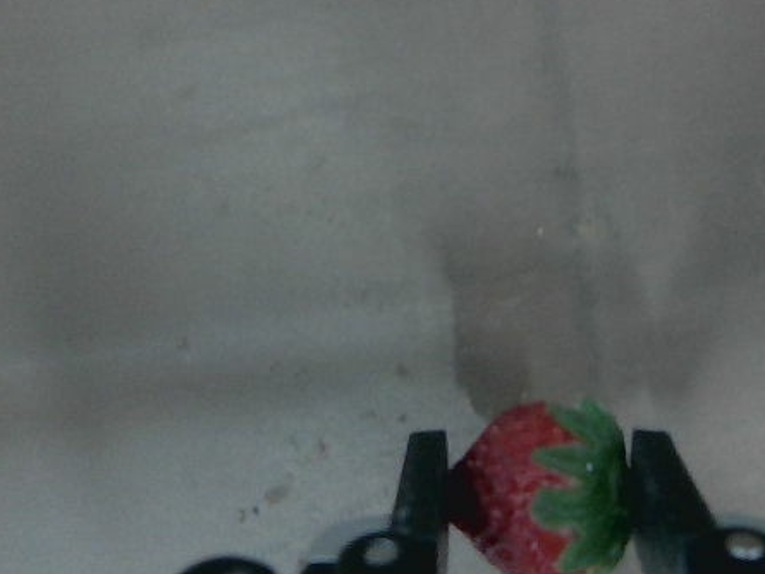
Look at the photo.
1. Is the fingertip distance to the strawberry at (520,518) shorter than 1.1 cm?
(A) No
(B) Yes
A
